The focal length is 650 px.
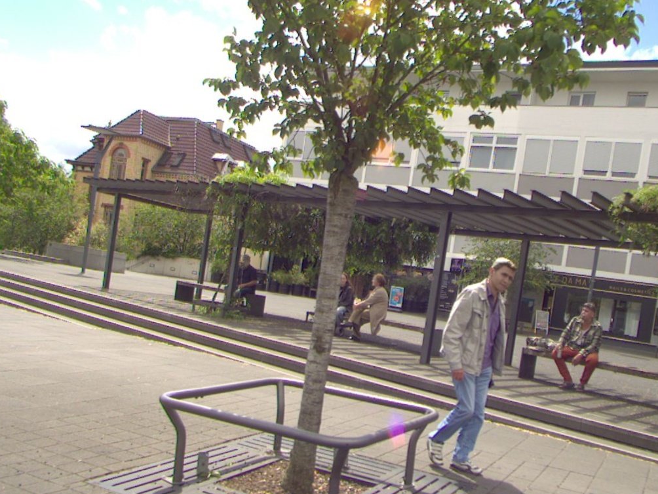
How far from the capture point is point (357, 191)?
4326mm

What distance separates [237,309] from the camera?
42.8 ft

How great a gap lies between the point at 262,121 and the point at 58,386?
3756 millimetres

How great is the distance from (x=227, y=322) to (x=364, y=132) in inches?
351

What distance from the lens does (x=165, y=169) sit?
4672cm

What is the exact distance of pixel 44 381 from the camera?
6970 millimetres

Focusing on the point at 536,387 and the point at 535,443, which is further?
the point at 536,387

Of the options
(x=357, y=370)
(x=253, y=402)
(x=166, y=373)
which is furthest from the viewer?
(x=357, y=370)

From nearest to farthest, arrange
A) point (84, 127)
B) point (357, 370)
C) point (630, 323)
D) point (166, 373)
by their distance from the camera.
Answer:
point (166, 373), point (357, 370), point (84, 127), point (630, 323)

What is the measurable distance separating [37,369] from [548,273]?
28.6 meters

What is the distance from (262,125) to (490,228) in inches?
345

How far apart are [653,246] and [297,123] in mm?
6356

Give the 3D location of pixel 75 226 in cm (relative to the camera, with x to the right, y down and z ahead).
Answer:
(-1889, -140, 4976)

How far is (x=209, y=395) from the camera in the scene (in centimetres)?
708

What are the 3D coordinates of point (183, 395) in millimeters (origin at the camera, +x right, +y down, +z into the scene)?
(-1556, 1539, 6956)

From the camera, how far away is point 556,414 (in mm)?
7097

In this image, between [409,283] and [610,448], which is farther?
[409,283]

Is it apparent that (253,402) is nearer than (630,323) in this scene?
Yes

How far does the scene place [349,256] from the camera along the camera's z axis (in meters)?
4.32

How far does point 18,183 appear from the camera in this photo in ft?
86.9

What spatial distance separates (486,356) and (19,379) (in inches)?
192

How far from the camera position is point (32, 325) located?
38.8ft

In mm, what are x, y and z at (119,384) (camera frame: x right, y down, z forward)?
(-2299, 1454, 7149)
